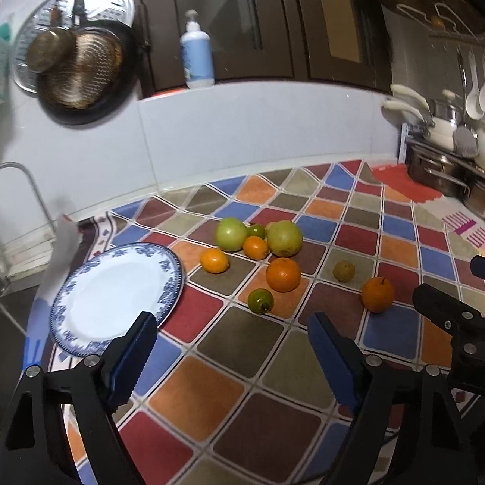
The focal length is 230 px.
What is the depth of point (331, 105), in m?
0.432
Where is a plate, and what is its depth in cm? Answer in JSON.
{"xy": [127, 280], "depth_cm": 31.2}
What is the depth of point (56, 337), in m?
0.220
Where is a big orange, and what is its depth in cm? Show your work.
Pixel: (283, 273)
Edges: (283, 257), (283, 292)
Apparent size = 292 - 257 = 35 px
True size ≈ 3.9 cm
Depth = focal length × true size / apparent size = 230 × 3.9 / 35 = 25.6 cm
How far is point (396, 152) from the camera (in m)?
0.550
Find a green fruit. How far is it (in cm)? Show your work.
Pixel: (231, 231)
Edges: (216, 228), (243, 241)
Apparent size = √((243 - 216)² + (241 - 228)²) = 30 px
True size ≈ 4.3 cm
Depth = focal length × true size / apparent size = 230 × 4.3 / 30 = 33.0 cm
